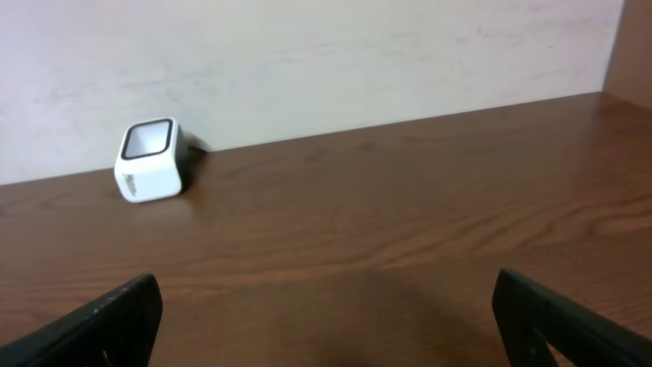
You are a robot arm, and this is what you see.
- Quick one: the spot at pixel x=309, y=36 or the spot at pixel x=377, y=330, which is farther out from the camera?
A: the spot at pixel x=309, y=36 B: the spot at pixel x=377, y=330
- A: the spot at pixel x=309, y=36
- Which is at a greater distance from the camera, the spot at pixel x=172, y=272 or the spot at pixel x=24, y=56?
A: the spot at pixel x=172, y=272 B: the spot at pixel x=24, y=56
- B: the spot at pixel x=24, y=56
- Let me know the depth of the spot at pixel x=397, y=22.
A: 0.279 meters B: 0.514 meters
- B: 0.514 meters
- Tell me the depth offset from the spot at pixel x=277, y=309 to the spot at pixel x=196, y=25.
A: 0.046 meters B: 0.459 meters C: 0.213 meters D: 0.099 meters
- C: 0.213 meters
- What's the length of the vector from the spot at pixel x=24, y=56 to the spot at pixel x=397, y=22?
A: 2.589 meters B: 1.234 meters C: 0.588 meters D: 5.433 meters
- C: 0.588 meters
